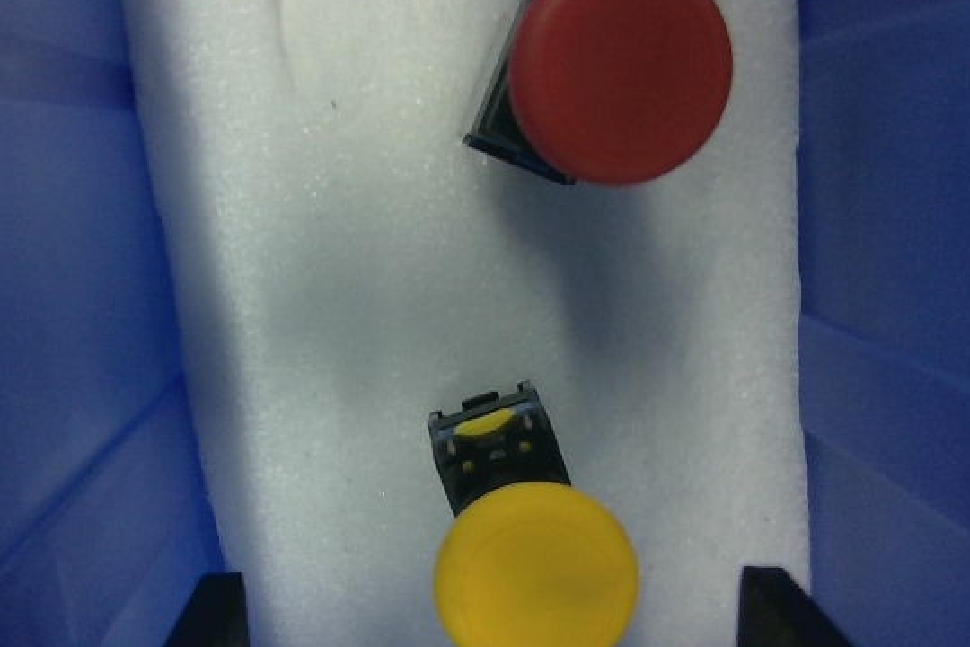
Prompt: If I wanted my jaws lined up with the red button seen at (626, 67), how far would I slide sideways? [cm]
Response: right 2.1

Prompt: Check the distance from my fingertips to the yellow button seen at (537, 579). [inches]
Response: 0.5

